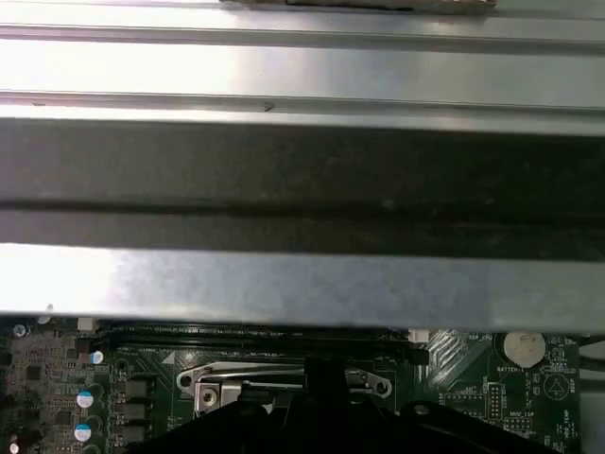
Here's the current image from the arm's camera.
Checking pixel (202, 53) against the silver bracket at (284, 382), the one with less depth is the silver bracket at (284, 382).
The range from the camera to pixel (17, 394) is 0.18m.
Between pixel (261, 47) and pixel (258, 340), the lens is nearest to pixel (258, 340).
